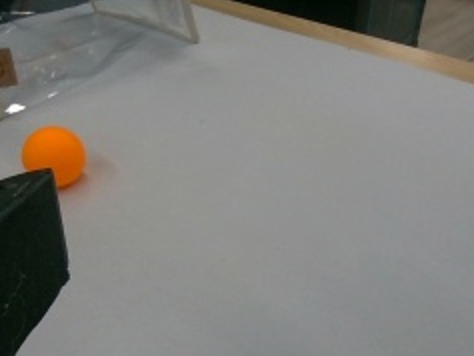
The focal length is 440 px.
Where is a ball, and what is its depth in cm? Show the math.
Location: (55, 155)
Opposite edges: (26, 137), (85, 171)
Apparent span = √((85 − 26)² + (171 − 137)²) = 68 px
Actual span ≈ 4.2 cm
Depth = focal length × actual span ÷ apparent span = 440 × 4.2 ÷ 68 = 27.2 cm
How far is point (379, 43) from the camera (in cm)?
53.4
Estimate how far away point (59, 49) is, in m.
0.491
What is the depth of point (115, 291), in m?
0.224
